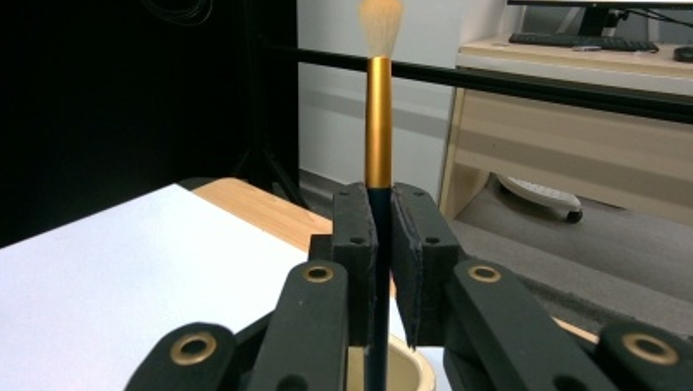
Between point 435,273 and point 350,117, how far is it?
A: 227.0 centimetres
B: 156.8 centimetres
C: 475.8 centimetres
D: 328.7 centimetres
B
Between point 530,57 and point 295,193, how far is it?
A: 101.1 centimetres
B: 166.6 centimetres
A
Between point 290,331 and point 292,26, how far is it?
A: 23.7 centimetres
B: 80.1 centimetres
C: 147.0 centimetres
D: 43.6 centimetres
C
For this image, determine the depth of point 295,193.
A: 296.5 centimetres
B: 162.8 centimetres
B
hey which is further back, point 292,26 or point 350,117
A: point 350,117
B: point 292,26
A
In this image, is point 530,57 over 200 centimetres away from the camera?
A: Yes
B: No
B
depth from camera for point 435,273
A: 10.7 centimetres
B: 3.8 centimetres
C: 7.6 centimetres
D: 5.3 centimetres
C
